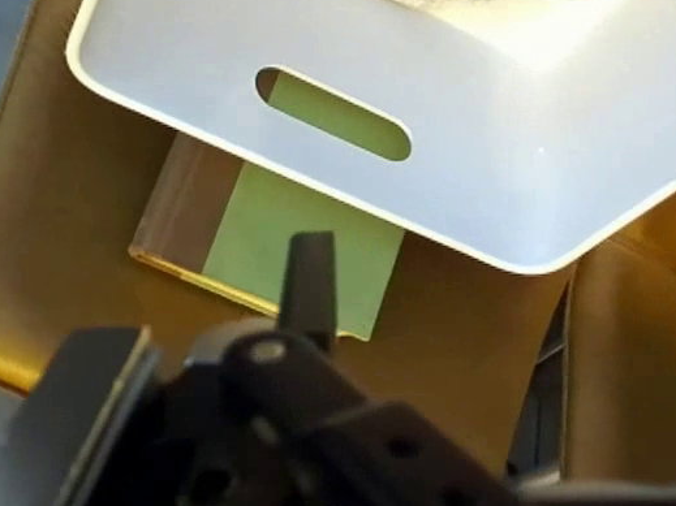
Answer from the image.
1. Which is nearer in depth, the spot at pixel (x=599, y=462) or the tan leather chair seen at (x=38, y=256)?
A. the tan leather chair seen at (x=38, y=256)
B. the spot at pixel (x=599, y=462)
A
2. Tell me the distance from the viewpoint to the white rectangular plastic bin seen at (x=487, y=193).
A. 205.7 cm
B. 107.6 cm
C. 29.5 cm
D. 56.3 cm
D
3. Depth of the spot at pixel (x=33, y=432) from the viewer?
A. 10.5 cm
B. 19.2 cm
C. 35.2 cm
A
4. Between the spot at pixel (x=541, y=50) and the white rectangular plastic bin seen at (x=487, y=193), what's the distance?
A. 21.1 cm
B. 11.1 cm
B
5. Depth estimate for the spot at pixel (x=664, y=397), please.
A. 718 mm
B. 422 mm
A
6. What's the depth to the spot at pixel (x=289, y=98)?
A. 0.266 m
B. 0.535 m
B
